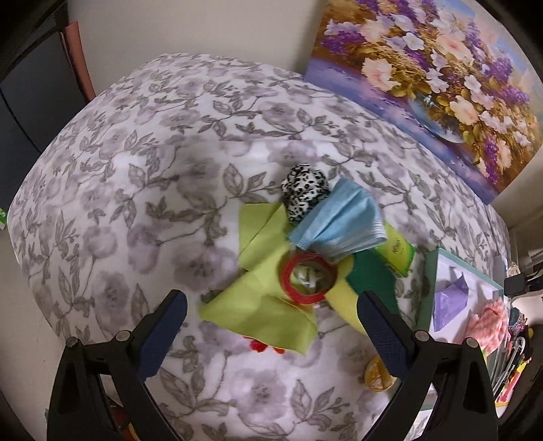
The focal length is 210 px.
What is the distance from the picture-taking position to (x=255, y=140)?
0.896 feet

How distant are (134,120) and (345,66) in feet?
1.444

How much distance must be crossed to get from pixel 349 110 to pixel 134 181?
16.31 inches

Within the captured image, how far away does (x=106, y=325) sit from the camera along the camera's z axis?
0.172m

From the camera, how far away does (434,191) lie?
0.955 feet

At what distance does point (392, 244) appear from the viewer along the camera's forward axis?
0.225 m

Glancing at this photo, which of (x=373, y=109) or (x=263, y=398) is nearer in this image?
(x=263, y=398)

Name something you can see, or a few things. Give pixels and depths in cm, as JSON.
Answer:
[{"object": "lime cloth", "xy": [261, 288], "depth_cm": 20.7}]

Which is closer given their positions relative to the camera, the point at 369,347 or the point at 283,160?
the point at 369,347

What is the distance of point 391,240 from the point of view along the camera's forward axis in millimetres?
227

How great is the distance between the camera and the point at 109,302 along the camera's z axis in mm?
183

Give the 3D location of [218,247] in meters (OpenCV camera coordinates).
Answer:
(-0.058, 0.016, 0.225)

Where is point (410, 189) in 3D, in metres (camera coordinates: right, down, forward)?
(0.243, -0.075, 0.296)

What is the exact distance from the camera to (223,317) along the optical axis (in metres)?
0.185

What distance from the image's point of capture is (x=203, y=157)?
26.6 centimetres

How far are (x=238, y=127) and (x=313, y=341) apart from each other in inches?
12.44

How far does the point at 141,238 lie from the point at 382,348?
256 mm

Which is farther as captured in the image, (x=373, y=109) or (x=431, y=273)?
(x=373, y=109)
